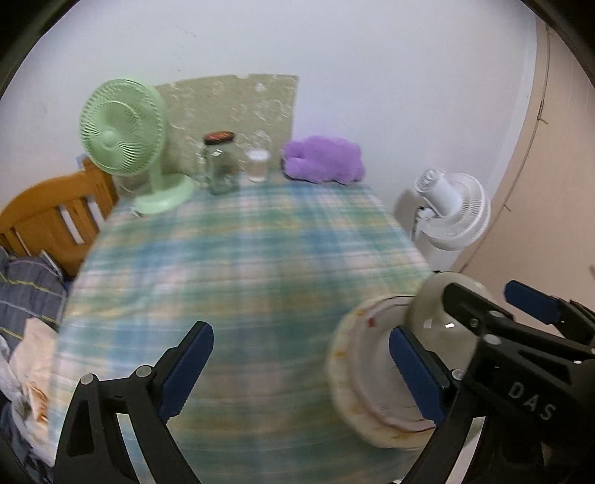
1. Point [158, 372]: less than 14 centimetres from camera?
Yes
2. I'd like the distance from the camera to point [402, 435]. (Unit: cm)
Approximately 16.4 centimetres
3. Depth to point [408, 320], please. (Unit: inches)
Approximately 7.2 inches
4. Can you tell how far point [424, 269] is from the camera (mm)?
Approximately 398 millimetres
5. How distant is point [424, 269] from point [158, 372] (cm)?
Approximately 44.4 centimetres
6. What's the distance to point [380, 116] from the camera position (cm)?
Approximately 55.7 centimetres
